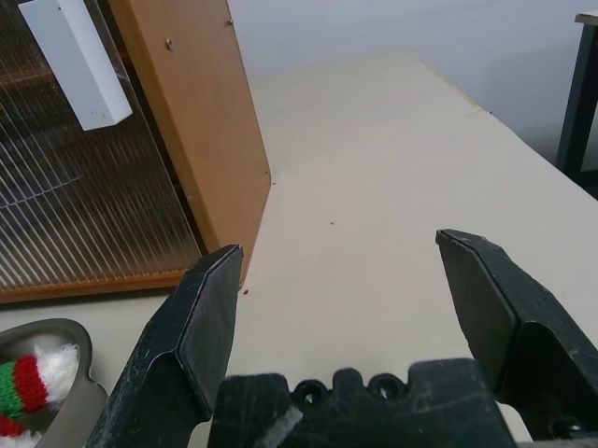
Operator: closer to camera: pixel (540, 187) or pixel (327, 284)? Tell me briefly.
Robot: Between pixel (540, 187) and pixel (327, 284), the one more in the foreground is pixel (327, 284).
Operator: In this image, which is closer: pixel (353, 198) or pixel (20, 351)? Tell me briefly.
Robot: Weighing pixel (353, 198) against pixel (20, 351) for camera distance, the nearer is pixel (20, 351).
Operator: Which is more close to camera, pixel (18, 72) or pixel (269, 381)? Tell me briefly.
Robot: Checking pixel (18, 72) against pixel (269, 381), the one with less depth is pixel (269, 381).
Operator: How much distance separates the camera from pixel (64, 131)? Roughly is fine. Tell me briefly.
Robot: Pixel (64, 131) has a depth from the camera of 18 centimetres.
